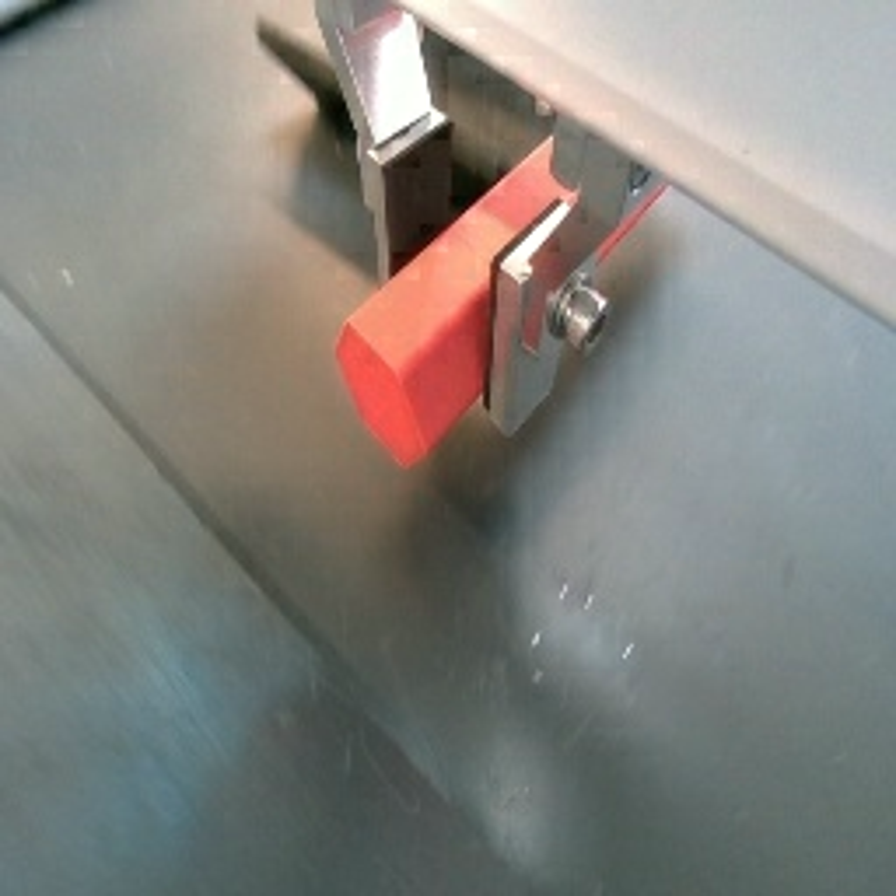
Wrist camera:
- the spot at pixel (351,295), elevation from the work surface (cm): 0
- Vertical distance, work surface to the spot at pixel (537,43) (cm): 10
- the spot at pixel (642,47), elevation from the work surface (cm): 11
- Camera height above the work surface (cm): 14
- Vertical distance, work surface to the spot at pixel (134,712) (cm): 4
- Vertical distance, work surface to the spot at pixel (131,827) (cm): 5
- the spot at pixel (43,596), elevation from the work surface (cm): 4
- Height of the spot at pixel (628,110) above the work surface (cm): 10
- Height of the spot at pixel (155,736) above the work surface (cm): 4
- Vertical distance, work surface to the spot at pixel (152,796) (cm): 4
